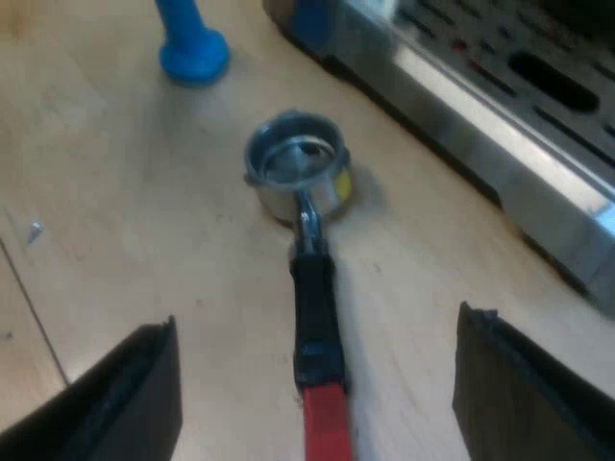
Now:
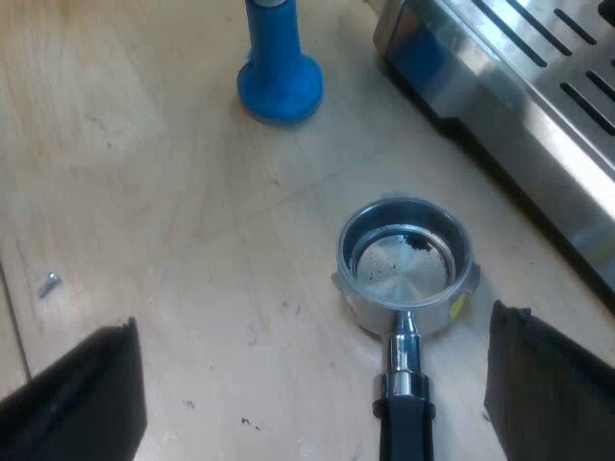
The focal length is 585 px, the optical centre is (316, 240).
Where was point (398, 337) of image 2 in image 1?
[302, 215]
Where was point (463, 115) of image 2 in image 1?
[339, 54]
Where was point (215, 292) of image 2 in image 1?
[164, 217]
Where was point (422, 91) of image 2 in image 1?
[308, 42]
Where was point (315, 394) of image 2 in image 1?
[250, 272]
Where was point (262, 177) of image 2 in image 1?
[191, 128]
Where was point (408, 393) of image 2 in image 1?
[311, 251]
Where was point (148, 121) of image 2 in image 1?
[94, 103]
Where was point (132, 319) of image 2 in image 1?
[102, 246]
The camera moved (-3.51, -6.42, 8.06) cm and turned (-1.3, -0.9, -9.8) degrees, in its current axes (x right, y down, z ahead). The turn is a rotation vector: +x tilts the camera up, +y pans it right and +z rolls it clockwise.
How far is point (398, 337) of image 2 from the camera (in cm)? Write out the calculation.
Match in image 1: (302, 215)
Lens distortion: small
With the camera's turn undone = (302, 215) rotated by (1.3, 0.9, 9.8) degrees = (317, 201)
Parallax in y = 201 - 337 = -136 px
Pixels from centre = 201 - 240 = -39 px
Depth = (focal length · move down - pixels from centre · move ahead) / parallax = (585 · (-6.42) - (-39) · 8.06) / (-136) = (-3755.7 - (-314.34)) / (-136) = -3441.36 / (-136) = 25.3 cm
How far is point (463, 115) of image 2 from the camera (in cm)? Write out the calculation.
Match in image 1: (339, 54)
Lens distortion: small
With the camera's turn undone = (339, 54) rotated by (1.3, 0.9, 9.8) degrees = (381, 47)
Parallax in x = 381 - 463 = -82 px
Pixels from centre = 381 - 316 = 65 px
Depth = (focal length · move right - pixels from centre · move ahead) / parallax = (585 · (-3.51) - 65 · 8.06) / (-82) = (-2053.35 - 523.9) / (-82) = -2577.25 / (-82) = 31.4 cm
